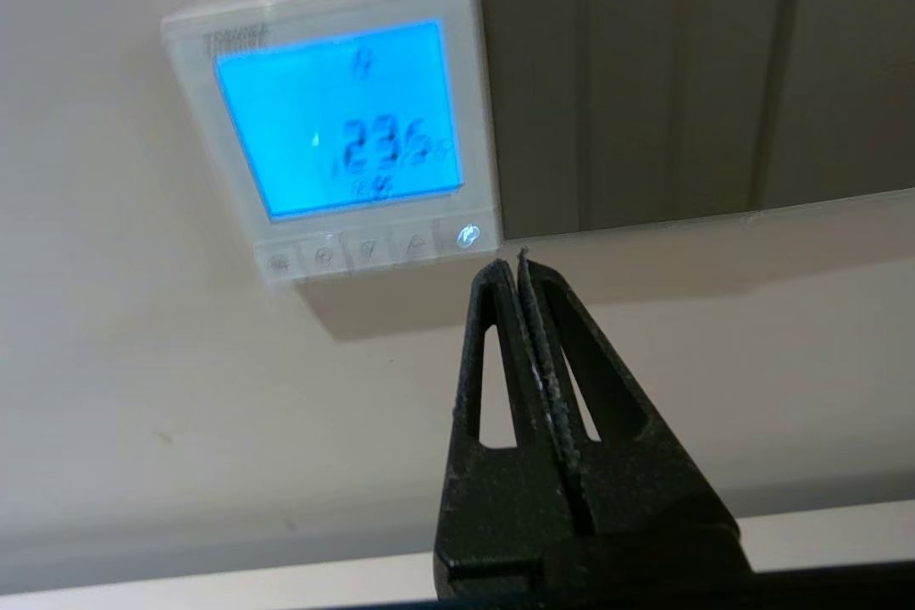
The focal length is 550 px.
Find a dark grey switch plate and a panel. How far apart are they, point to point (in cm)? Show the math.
Dark grey switch plate: pixel (662, 109), depth ~ 16.5 cm
Panel: pixel (336, 128), depth ~ 16.1 cm
Difference across the image ~ 9.8 cm
Depth difference = 16.5 - 16.1 = 0.4 cm
Straight-line distance = sqrt(difference across the image**2 + depth difference**2) = sqrt(9.8**2 + 0.4**2) = 9.8 cm
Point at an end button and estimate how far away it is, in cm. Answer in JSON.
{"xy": [468, 235], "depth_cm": 18.2}
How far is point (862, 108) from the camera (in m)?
0.17
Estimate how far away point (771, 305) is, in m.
0.22
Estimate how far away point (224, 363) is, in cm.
23.6
